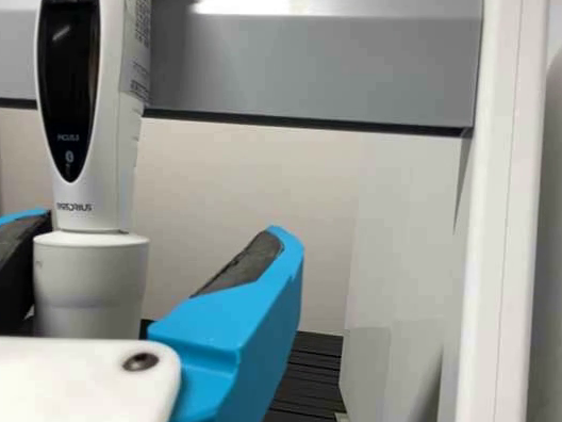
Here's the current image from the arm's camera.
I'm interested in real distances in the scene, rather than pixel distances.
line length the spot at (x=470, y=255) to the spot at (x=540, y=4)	8.5cm
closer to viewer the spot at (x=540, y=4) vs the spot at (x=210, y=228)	The spot at (x=540, y=4)
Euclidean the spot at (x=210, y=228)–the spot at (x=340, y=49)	73.6cm
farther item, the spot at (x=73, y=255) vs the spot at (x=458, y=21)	The spot at (x=458, y=21)
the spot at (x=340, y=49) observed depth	16.7cm
